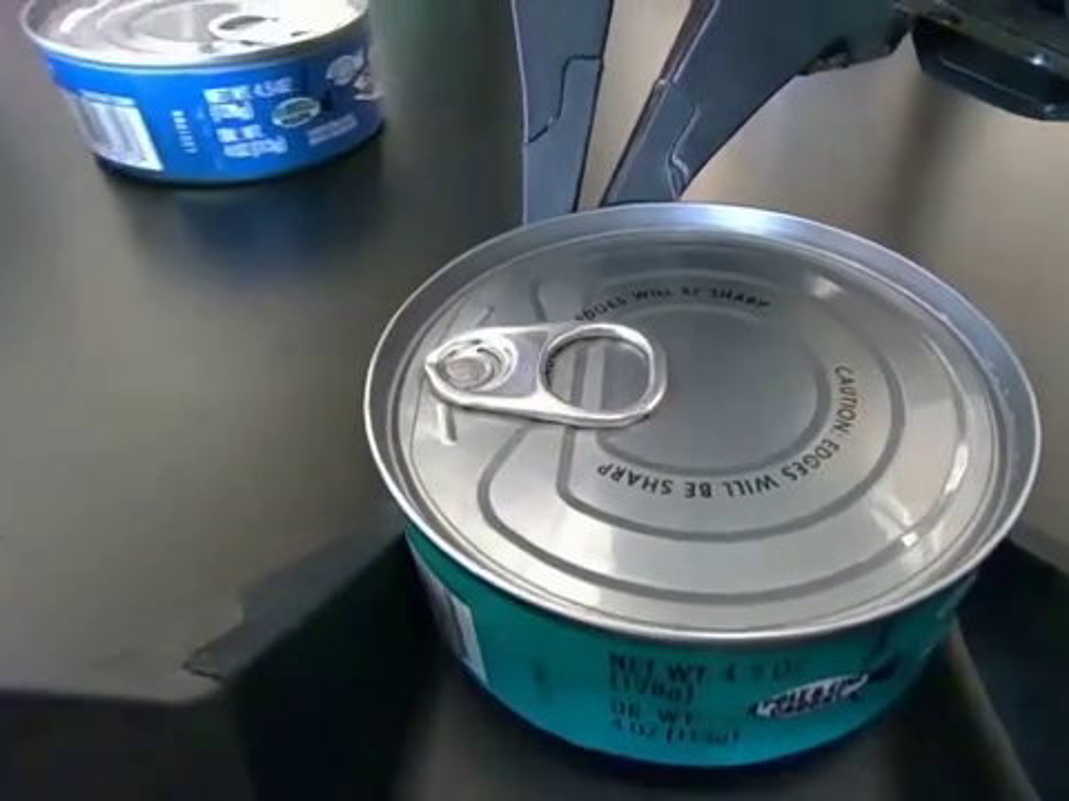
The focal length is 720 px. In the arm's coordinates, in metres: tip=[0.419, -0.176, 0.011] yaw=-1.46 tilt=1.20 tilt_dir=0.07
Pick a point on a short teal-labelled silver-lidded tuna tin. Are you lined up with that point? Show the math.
Short teal-labelled silver-lidded tuna tin: pixel (707, 477)
Where the gripper would land, going straight down: (692, 533)
Offset right in the picture ≈ -0.004 m
Offset up in the picture ≈ -0.014 m (measured in the arm's xy plane; from this camera angle, the point appears above the landing spot)
Picture right, in the arm's axes = (cos(yaw), sin(yaw)) = (cos(-1.46), sin(-1.46)) = (0.111, -0.994)
Picture up, in the arm's axes = (-sin(yaw), cos(yaw)) = (0.994, 0.111)
Move = offset right × picture right + offset up × picture up = -0.004 × (0.111, -0.994) + (-0.014) × (0.994, 0.111) = (-0.014, 0.002) m
New position = tip + move = (0.419, -0.176) + (-0.014, 0.002) = (0.405, -0.174) m
Distance to move = √((-0.014)² + 0.002²) = 0.014 m
Lined up (within 0.02 m)? 0.014 < 0.02, so yes
